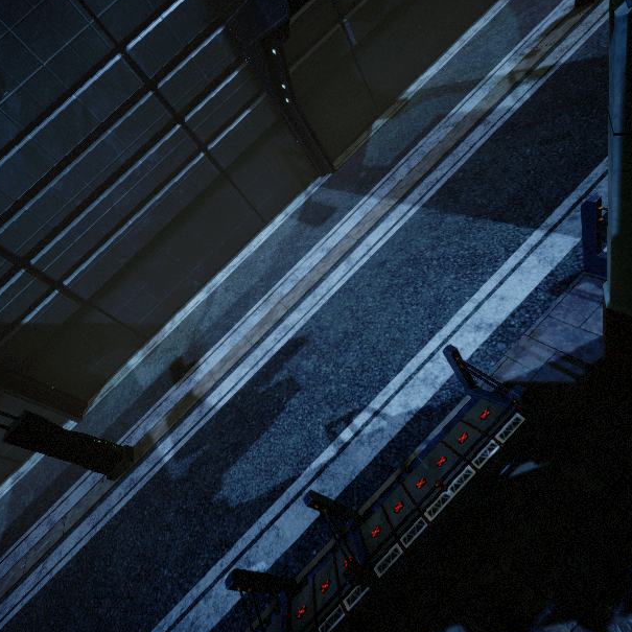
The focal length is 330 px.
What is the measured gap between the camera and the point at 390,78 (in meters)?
12.5

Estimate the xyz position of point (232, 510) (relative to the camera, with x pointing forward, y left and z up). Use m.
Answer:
(5.67, 1.42, -3.33)

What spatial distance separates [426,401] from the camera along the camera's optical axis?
4914 mm

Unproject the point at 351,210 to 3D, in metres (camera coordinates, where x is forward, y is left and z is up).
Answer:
(9.62, -1.03, 3.01)

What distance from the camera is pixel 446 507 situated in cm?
337

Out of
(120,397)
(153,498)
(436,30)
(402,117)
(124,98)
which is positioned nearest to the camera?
(153,498)

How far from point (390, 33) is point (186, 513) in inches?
609

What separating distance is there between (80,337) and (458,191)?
39.2 feet

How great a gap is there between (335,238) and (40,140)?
7.88 meters

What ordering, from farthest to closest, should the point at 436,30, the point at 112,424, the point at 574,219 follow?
the point at 436,30
the point at 112,424
the point at 574,219

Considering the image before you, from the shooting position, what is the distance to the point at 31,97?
8.46 metres

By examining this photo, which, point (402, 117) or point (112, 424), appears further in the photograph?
point (402, 117)

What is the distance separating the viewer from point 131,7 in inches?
341

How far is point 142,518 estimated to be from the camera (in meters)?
6.77

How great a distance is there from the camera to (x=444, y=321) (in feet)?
18.4

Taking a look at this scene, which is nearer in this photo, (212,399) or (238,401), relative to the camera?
(238,401)

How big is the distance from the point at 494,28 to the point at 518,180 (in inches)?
360

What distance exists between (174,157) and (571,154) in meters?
9.94

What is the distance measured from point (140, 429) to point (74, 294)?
5035 millimetres

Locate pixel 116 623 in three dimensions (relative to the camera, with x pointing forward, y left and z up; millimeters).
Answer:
(5596, 3365, -5192)

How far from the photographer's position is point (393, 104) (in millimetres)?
12676

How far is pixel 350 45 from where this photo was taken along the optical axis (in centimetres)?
1140
